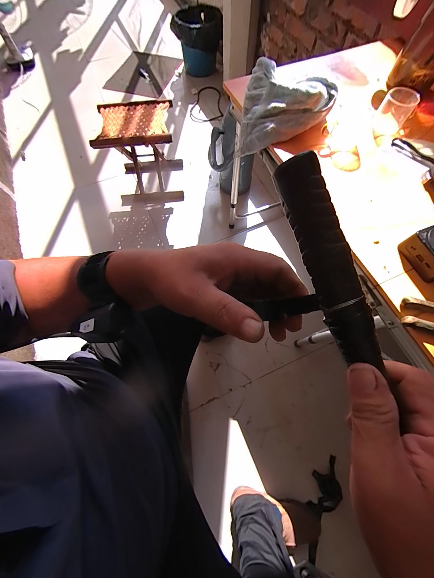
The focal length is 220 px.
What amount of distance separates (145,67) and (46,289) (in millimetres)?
2040

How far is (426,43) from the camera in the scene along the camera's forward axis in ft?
1.457

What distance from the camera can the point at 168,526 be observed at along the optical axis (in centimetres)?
24.8

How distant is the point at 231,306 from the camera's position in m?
0.151

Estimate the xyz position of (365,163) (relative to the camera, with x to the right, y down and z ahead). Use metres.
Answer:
(0.299, -0.253, 0.436)

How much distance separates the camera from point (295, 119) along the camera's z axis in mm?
436

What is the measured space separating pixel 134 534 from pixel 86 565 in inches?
2.21

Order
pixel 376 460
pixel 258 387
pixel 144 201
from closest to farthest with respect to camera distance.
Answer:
1. pixel 376 460
2. pixel 258 387
3. pixel 144 201

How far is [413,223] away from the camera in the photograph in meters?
0.380

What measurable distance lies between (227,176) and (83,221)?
0.790m

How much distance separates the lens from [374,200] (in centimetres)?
40.3

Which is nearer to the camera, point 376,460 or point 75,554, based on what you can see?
point 376,460

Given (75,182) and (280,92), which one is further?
(75,182)

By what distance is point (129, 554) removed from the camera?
0.642 ft

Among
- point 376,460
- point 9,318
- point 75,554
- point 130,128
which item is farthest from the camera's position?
point 130,128

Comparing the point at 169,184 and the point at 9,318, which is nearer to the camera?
the point at 9,318

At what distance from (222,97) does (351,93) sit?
108.9 cm

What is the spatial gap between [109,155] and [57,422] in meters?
1.306

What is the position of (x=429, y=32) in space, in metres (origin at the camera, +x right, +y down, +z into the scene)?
(0.426, -0.514, 0.433)

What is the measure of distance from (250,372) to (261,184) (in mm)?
902

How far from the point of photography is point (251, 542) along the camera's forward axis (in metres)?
0.495

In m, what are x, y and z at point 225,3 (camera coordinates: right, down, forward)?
(0.039, -1.354, 1.024)

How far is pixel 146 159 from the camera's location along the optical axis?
3.852ft
